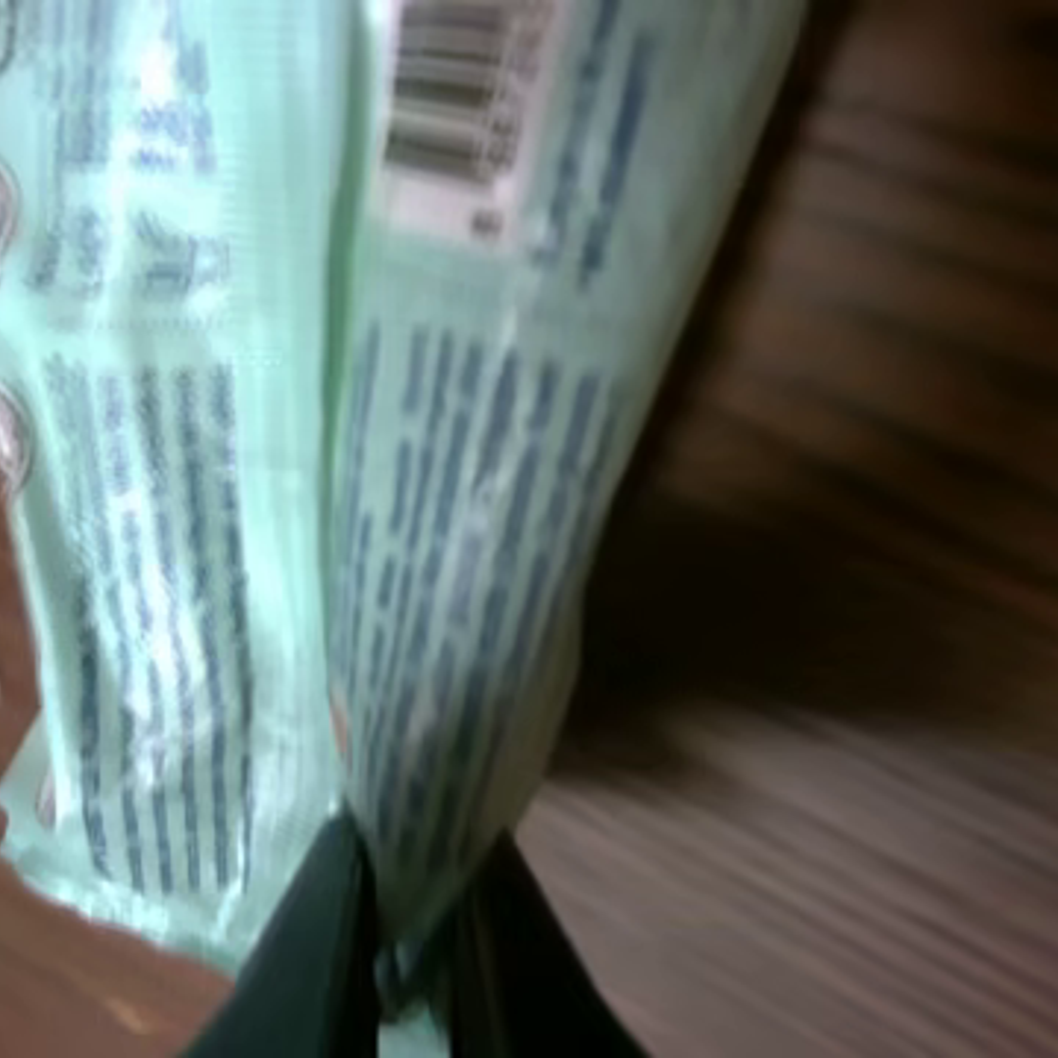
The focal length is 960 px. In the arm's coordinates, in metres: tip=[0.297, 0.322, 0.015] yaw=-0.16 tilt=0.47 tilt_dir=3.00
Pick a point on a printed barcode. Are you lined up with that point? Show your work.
Printed barcode: pixel (454, 86)
Where the gripper would land: (502, 747)
Error right in the image ≈ -0.003 m
Error up in the image ≈ 0.071 m
Image right, in the arm's axes = (cos(yaw), sin(yaw)) = (cos(-0.16), sin(-0.16)) = (0.987, -0.159)
Image up, in the arm's axes = (-sin(yaw), cos(yaw)) = (0.159, 0.987)
Move = error right · image right + error up · image up = -0.003 · (0.987, -0.159) + 0.071 · (0.159, 0.987) = (0.008, 0.071) m
Target = tip + move = (0.297, 0.322) + (0.008, 0.071) = (0.305, 0.393) m
Distance to move = √(0.008² + 0.071²) = 0.071 m
Lined up (within 0.02 m)? 0.071 ≥ 0.02, so no
